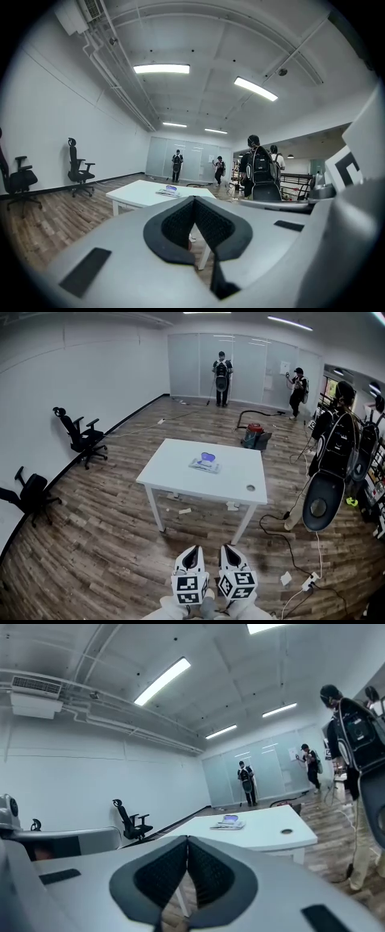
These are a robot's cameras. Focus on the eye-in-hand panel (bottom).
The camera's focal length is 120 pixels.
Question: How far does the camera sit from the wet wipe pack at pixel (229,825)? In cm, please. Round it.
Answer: around 70 centimeters

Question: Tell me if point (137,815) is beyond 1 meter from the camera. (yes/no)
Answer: yes

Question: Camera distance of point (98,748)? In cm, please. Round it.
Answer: around 224 centimeters

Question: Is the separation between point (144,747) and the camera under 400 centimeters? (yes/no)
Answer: yes

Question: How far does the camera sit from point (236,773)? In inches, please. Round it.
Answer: around 191 inches

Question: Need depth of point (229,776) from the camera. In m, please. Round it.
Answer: around 5.00 meters

